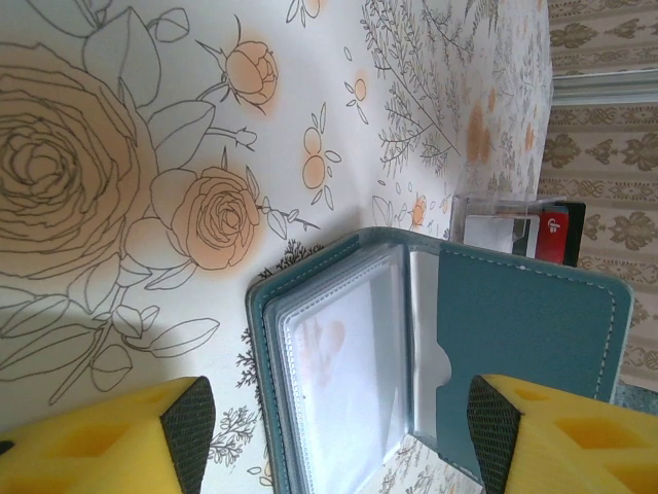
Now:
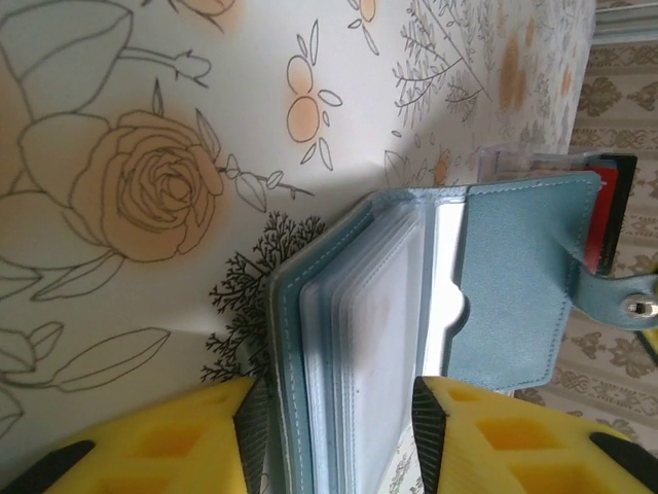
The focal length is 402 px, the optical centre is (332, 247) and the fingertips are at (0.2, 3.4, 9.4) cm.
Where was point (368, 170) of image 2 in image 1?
[360, 210]
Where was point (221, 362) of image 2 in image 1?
[250, 353]
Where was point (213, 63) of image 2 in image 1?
[258, 135]
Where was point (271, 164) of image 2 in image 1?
[291, 204]
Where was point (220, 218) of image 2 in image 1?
[256, 242]
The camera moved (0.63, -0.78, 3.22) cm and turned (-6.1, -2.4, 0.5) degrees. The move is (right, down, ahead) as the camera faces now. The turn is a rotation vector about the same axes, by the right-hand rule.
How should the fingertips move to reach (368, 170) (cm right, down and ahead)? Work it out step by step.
Same point in image 1: (360, 210)
Lens distortion: small
Corrected for the turn = (360, 210) rotated by (6.1, 2.4, -0.5) degrees = (377, 166)
Shift in x = 377 - 368 = 9 px, too small to triangulate
Estimated depth ≈ 13.0 cm
Right of the camera = (x - centre x) × depth / focal length = (368 - 332) × 13.0 / 402 = 1.2 cm
Down from the camera = (y - centre y) × depth / focal length = (170 - 247) × 13.0 / 402 = -2.5 cm
From the fingertips = (right, down, depth) - fingertips = (1.2, -2.5, 13.0) - (0.2, 3.4, 9.4) = (1.0, -5.9, 3.6) cm
Between the fingers? no
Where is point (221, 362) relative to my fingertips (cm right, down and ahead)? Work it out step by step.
Same point in image 1: (250, 353)
Lens distortion: small
Corrected for the turn = (250, 353) rotated by (6.1, 2.4, -0.5) degrees = (270, 308)
Shift in y = 308 - 362 = -54 px
Pixels from centre = 308 - 247 = 61 px
Depth = (focal length × move down - pixels from centre × move ahead) / shift = (402 × (-0.78) - 61 × 3.22) / (-54) = (-313.56 - 196.42) / (-54) = -509.98 / (-54) = 9.4 cm
Right of the camera = (x - centre x) × depth / focal length = (221 - 332) × 9.4 / 402 = -2.6 cm
Down from the camera = (y - centre y) × depth / focal length = (362 - 247) × 9.4 / 402 = 2.7 cm
From the fingertips = (right, down, depth) - fingertips = (-2.6, 2.7, 9.4) - (0.2, 3.4, 9.4) = (-2.8, -0.7, 0.0) cm
Between the fingers? maybe
